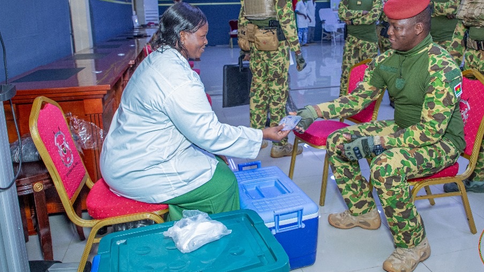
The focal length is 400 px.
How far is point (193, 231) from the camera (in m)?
1.193
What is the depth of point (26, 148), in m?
2.000
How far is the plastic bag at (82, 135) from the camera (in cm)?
219.5
